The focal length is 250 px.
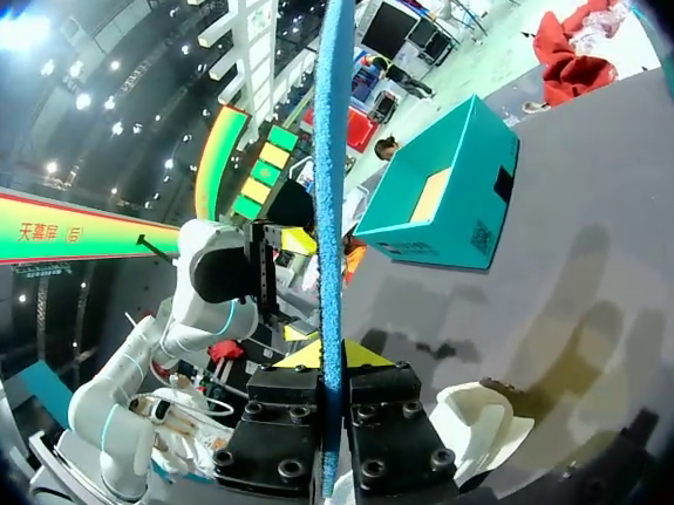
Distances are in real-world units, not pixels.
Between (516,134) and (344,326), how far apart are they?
0.729 meters

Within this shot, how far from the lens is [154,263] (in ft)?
19.578

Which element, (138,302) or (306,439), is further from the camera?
(138,302)

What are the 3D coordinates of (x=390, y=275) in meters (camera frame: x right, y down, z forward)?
(0.148, 0.064, 0.669)

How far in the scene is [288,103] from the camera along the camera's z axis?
7.339m

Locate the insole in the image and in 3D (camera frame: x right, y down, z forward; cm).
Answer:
[331, 216], at (-0.2, -1.0, 6.9)

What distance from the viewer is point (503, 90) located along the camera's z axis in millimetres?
1711

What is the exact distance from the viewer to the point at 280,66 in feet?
21.532

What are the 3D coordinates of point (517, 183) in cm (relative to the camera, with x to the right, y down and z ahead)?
(32.9, -12.5, 35.3)

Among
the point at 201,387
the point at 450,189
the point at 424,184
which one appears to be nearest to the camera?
the point at 450,189

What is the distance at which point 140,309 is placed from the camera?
537.4cm

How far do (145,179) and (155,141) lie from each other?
1.090m

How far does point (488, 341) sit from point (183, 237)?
539mm

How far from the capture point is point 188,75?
4229 mm

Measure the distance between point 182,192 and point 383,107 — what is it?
6684 millimetres

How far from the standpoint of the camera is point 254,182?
7321 mm

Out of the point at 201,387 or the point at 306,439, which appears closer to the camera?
the point at 306,439

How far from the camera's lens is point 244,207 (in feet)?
24.137
